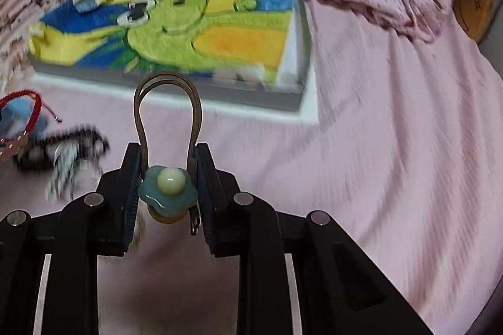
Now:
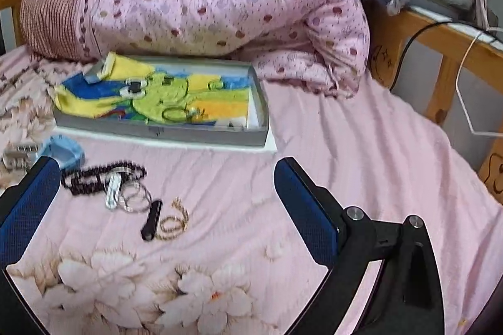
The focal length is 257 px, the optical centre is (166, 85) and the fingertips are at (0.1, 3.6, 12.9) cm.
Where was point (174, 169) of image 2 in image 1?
[153, 139]
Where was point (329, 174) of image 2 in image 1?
[392, 175]
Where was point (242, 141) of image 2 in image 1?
[263, 103]
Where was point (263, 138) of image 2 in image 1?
[295, 100]
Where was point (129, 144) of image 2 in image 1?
[105, 97]
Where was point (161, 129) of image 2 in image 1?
[142, 77]
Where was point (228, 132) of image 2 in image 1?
[238, 90]
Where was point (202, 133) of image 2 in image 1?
[200, 88]
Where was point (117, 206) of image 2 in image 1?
[58, 193]
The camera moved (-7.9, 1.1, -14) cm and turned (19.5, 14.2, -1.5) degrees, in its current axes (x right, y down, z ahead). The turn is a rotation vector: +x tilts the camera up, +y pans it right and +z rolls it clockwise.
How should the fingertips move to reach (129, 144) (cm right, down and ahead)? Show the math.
In image 1: (105, 97)
Lens distortion: small
With the camera's turn undone = (105, 97) rotated by (-19.5, -14.2, 1.5) degrees = (21, 194)
Disparity in x = 21 - 129 = -108 px
Pixels from centre = 21 - 166 = -145 px
Depth = (focal length * move right - pixels from centre * move ahead) / disparity = (257 * (-7.9) - (-145) * (-14)) / (-108) = (-2030.3 - 2030) / (-108) = -4060.3 / (-108) = 37.6 cm
Right of the camera: about -5.6 cm
Down from the camera: about 8.9 cm
Offset = (right, down, depth) - fingertips = (-5.6, 8.9, 37.6) - (0.1, 3.6, 12.9) = (-5.7, 5.3, 24.7) cm
Between the fingers? no
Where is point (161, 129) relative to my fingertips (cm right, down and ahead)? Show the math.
In image 1: (142, 77)
Lens distortion: small
With the camera's turn undone = (142, 77) rotated by (-19.5, -14.2, 1.5) degrees = (70, 168)
Disparity in x = 70 - 161 = -91 px
Pixels from centre = 70 - 166 = -96 px
Depth = (focal length * move right - pixels from centre * move ahead) / disparity = (257 * (-7.9) - (-96) * (-14)) / (-91) = (-2030.3 - 1344) / (-91) = -3374.3 / (-91) = 37.1 cm
Right of the camera = (x - centre x) * depth / focal length = (161 - 166) * 37.1 / 257 = -0.7 cm
Down from the camera = (y - centre y) * depth / focal length = (129 - 85) * 37.1 / 257 = 6.4 cm
Offset = (right, down, depth) - fingertips = (-0.7, 6.4, 37.1) - (0.1, 3.6, 12.9) = (-0.8, 2.8, 24.2) cm
Between the fingers? no
